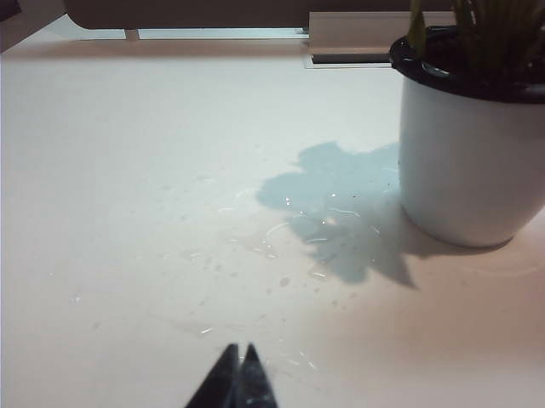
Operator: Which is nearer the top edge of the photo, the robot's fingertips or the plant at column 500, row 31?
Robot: The plant at column 500, row 31
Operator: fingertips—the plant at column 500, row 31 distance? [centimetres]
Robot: About 22.8 centimeters
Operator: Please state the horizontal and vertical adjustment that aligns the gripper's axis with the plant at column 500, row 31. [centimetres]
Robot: 13.3 centimeters to the right, then 5.9 centimeters up
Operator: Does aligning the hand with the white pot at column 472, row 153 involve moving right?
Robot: Yes
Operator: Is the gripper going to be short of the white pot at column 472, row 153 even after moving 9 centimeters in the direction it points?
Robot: Yes
